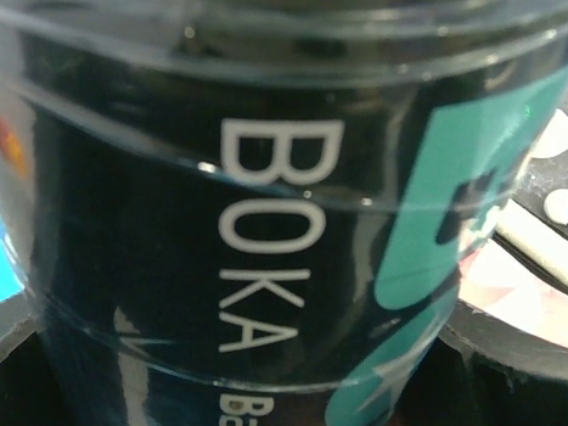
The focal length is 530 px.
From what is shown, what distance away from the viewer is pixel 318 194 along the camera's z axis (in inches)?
1.90

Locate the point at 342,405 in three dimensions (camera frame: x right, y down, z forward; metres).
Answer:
(0.008, 0.026, 0.073)

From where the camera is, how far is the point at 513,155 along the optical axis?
55mm

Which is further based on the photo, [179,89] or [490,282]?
[490,282]

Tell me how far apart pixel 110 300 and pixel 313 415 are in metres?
0.032

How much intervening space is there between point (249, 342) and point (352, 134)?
0.027m

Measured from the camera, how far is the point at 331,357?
2.52 inches

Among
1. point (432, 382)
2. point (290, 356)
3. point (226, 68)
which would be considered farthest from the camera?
point (432, 382)

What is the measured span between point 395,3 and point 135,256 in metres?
0.034

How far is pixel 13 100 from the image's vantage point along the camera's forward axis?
0.149ft

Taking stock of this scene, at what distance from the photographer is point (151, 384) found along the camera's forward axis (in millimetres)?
66

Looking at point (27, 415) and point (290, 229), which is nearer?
point (290, 229)

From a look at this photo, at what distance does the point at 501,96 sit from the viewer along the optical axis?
4.8 cm

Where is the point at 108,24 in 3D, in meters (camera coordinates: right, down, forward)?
(-0.014, -0.015, 0.040)

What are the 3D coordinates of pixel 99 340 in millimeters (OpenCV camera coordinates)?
(-23, 16, 65)

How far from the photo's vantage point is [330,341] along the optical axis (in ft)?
0.202

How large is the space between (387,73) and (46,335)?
0.199 feet

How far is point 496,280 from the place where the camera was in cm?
37.4

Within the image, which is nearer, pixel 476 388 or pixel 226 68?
pixel 226 68

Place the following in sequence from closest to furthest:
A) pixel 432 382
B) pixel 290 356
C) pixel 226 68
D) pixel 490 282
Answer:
pixel 226 68 < pixel 290 356 < pixel 432 382 < pixel 490 282

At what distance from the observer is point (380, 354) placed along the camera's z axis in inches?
2.71

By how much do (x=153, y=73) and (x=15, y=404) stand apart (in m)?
0.060

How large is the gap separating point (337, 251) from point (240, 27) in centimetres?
2.4
